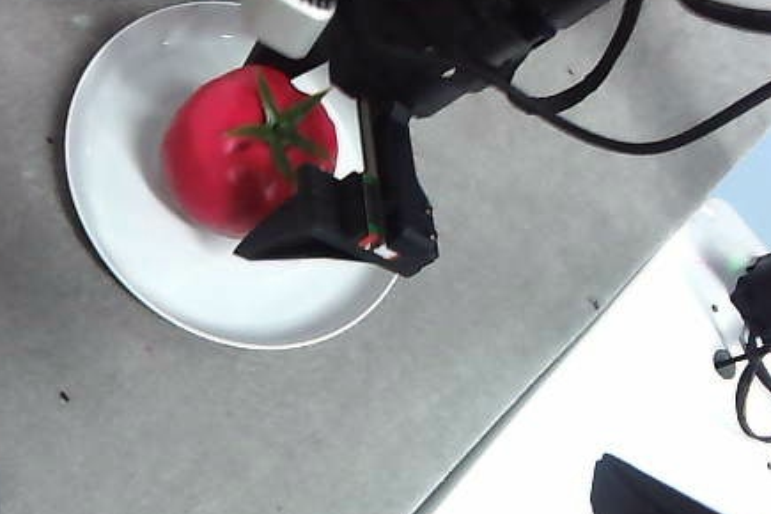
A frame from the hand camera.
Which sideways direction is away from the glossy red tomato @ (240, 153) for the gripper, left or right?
right
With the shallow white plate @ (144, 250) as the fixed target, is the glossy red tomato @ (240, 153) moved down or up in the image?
down
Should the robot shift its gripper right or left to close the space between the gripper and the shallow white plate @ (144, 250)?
left
